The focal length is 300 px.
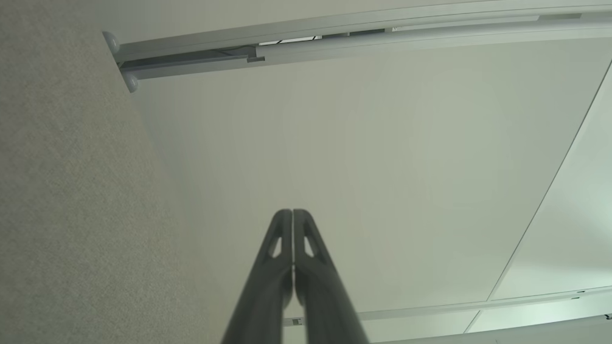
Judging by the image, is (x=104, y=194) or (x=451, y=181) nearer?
(x=104, y=194)

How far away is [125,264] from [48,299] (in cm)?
8.5

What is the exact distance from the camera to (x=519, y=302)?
106.7cm

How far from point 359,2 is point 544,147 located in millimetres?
552

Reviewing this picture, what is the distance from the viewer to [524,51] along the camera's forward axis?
563 mm

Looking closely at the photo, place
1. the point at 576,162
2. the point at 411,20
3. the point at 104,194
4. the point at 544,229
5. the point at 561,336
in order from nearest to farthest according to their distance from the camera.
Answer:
the point at 104,194 → the point at 411,20 → the point at 576,162 → the point at 544,229 → the point at 561,336

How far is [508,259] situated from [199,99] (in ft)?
3.315

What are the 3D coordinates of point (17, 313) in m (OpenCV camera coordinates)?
(-0.159, 0.078, 0.152)

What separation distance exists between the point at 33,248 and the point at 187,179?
55.9 cm

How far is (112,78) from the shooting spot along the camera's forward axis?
282 millimetres

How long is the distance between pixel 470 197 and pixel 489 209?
0.084 m

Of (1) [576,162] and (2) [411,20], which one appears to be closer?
(2) [411,20]

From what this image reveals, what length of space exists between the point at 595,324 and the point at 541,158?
3.251 ft

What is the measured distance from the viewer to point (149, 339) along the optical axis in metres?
0.282

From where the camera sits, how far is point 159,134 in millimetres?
639

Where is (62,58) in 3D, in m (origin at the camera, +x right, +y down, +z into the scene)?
(-0.181, -0.085, 0.211)

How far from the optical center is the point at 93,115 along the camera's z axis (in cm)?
24.2

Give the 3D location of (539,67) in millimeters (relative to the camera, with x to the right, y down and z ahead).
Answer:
(452, -203, 585)

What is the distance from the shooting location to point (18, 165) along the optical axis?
0.537ft

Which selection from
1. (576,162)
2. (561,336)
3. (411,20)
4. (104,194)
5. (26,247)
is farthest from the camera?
(561,336)

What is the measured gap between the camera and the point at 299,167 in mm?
706

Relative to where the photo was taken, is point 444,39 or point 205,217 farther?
point 205,217

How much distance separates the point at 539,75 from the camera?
0.594 meters
